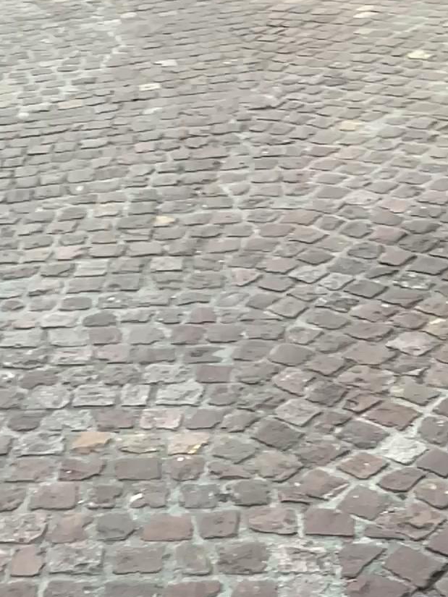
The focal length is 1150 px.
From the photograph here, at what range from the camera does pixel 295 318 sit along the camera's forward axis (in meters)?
3.09

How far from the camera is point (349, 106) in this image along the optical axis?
460cm

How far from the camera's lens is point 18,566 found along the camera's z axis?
7.23 ft

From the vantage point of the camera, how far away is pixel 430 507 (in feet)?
7.67

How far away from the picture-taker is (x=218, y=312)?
3150 mm

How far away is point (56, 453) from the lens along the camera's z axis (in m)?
2.57

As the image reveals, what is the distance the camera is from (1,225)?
3828mm

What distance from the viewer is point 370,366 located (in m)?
2.84

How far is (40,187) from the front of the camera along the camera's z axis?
4.12 m

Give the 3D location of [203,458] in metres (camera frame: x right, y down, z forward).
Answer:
(-0.05, 0.35, 2.52)
